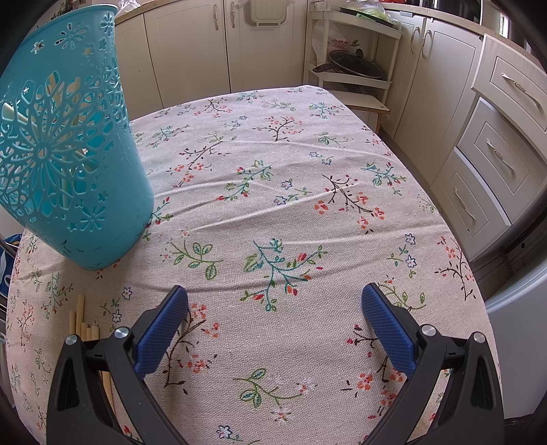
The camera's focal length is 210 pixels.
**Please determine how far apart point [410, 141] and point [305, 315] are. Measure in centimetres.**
95.8 cm

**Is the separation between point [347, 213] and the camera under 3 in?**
No

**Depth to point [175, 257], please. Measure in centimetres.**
13.0 cm

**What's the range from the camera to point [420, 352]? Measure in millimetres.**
55 mm

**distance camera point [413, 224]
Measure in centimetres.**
14.1 cm

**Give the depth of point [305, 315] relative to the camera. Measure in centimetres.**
11.0 cm

